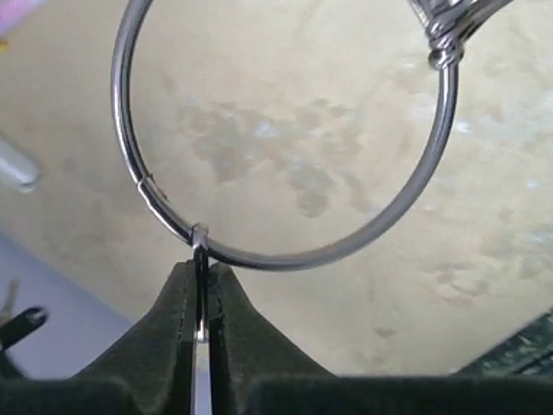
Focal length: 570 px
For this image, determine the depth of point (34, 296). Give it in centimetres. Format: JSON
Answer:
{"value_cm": 93.8}
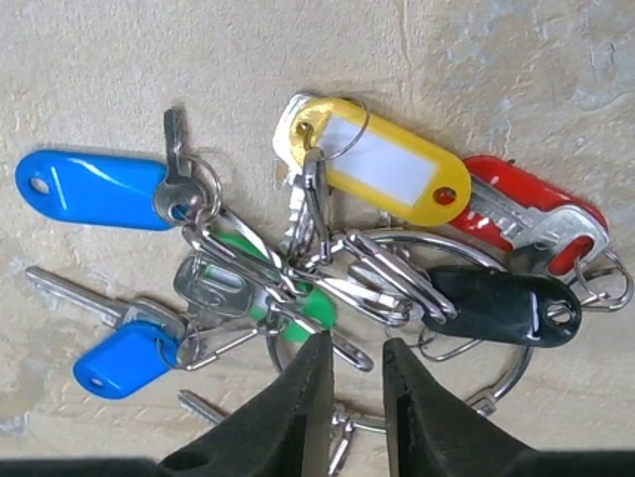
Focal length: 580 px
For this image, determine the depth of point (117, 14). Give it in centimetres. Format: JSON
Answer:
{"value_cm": 14.4}
